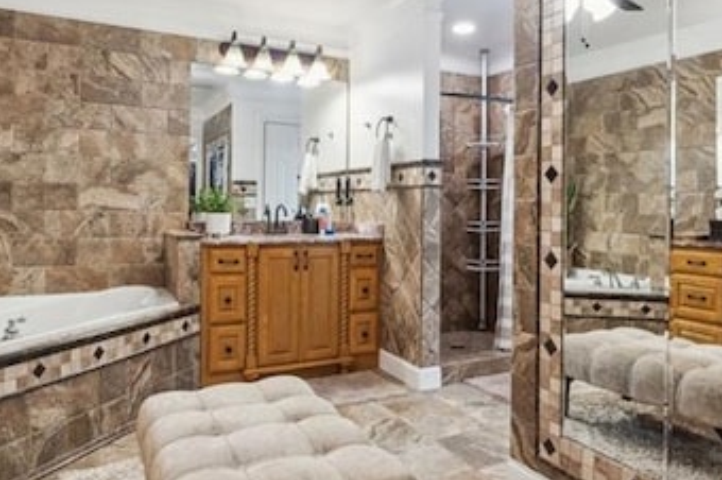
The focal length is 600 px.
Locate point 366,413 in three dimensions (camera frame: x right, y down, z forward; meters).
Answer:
(0.04, 1.00, 3.55)

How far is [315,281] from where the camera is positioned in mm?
4211

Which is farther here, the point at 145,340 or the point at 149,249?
the point at 149,249

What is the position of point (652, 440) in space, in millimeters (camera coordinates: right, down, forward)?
(993, 678, 2004)

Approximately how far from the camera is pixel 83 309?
4.00 metres

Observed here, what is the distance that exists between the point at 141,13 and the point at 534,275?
133 inches

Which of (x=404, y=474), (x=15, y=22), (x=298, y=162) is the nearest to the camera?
(x=404, y=474)

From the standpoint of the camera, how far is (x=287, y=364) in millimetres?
4145

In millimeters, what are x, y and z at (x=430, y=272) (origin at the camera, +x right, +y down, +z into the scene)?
(469, 214, 3984)

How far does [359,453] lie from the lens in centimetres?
180

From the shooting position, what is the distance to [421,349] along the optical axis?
398 cm

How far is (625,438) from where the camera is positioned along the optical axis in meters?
2.08

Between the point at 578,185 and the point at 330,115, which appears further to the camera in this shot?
the point at 330,115

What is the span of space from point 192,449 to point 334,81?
12.2 ft

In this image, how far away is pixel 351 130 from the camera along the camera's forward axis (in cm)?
490

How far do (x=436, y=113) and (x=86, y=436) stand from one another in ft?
9.02

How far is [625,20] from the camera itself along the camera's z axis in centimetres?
208

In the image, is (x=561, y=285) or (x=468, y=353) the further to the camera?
(x=468, y=353)

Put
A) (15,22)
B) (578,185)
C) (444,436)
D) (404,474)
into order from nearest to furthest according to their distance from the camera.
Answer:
1. (404,474)
2. (578,185)
3. (444,436)
4. (15,22)

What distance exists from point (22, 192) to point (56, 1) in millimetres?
1263

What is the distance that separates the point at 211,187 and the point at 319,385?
167 cm

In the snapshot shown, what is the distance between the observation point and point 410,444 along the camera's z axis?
308cm

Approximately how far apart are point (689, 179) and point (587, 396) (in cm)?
87
